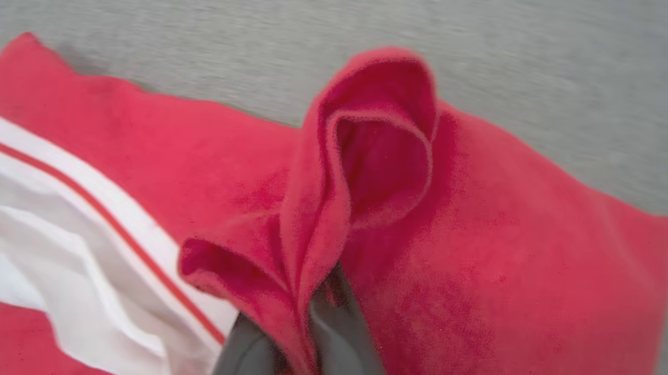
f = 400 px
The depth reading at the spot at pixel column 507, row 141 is 0.167 m.
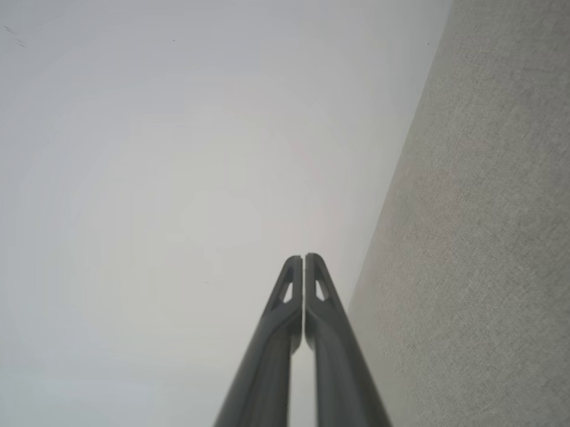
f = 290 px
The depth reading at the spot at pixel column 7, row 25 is 0.419 m.
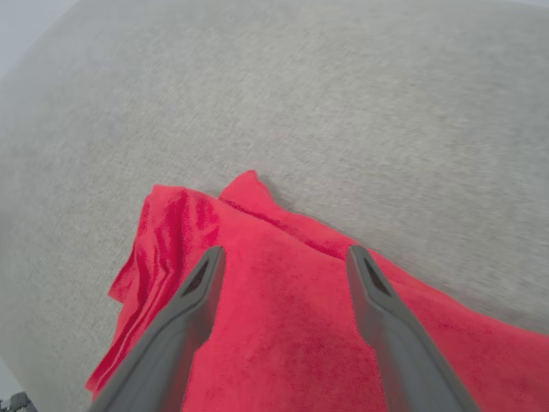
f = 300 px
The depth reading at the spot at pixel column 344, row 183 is 0.195 m.
